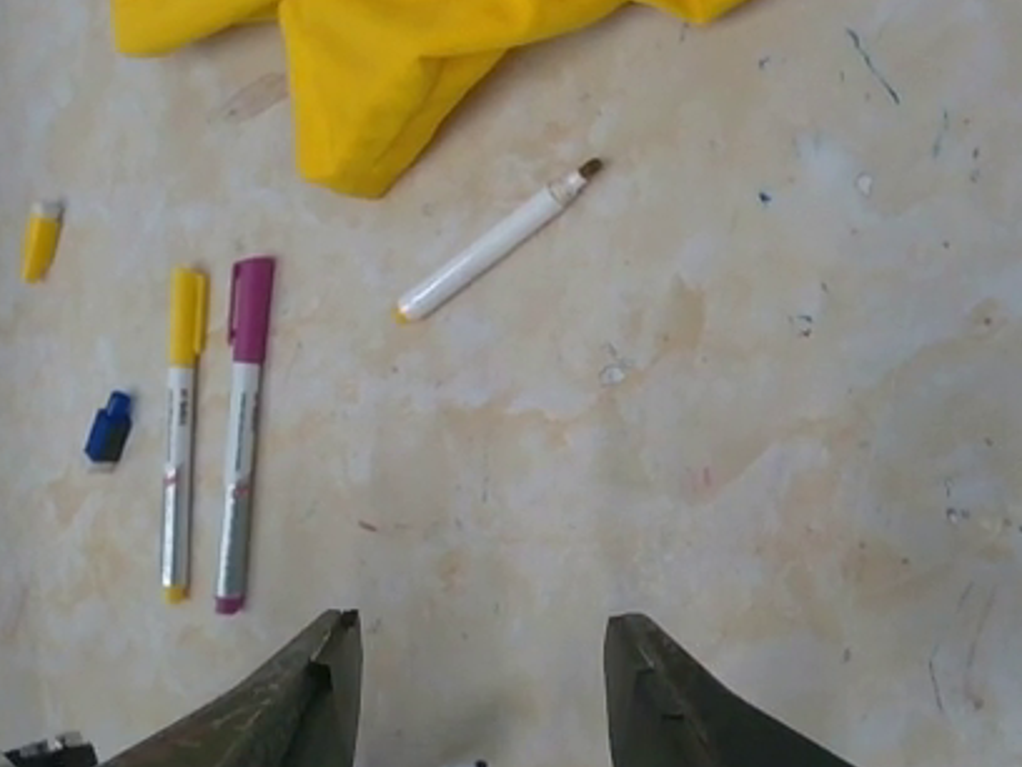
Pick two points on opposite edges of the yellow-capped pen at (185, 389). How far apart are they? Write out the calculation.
Real size ≈ 13.8 cm
Opposite edges: (177, 600), (190, 269)
Size in the image = √((190 - 177)² + (600 - 269)²) = 331 px
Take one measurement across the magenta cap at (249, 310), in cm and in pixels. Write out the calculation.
Real size ≈ 4.1 cm
Opposite edges: (245, 363), (255, 256)
Size in the image = √((255 - 245)² + (363 - 256)²) = 107 px
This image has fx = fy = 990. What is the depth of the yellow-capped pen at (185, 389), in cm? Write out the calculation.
Depth = focal length · real size / size in the image = 990 · 13.8 / 331 = 41.3 cm
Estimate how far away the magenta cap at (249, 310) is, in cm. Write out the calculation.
Depth = focal length · real size / size in the image = 990 · 4.1 / 107 = 37.9 cm
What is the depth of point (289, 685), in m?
0.110
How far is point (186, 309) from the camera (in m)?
0.405
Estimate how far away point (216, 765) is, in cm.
8.8
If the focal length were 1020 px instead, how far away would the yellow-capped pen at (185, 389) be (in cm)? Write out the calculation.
Depth = focal length · real size / size in the image = 1020 · 13.8 / 331 = 42.5 cm
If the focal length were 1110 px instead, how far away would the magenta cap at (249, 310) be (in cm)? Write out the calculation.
Depth = focal length · real size / size in the image = 1110 · 4.1 / 107 = 42.5 cm
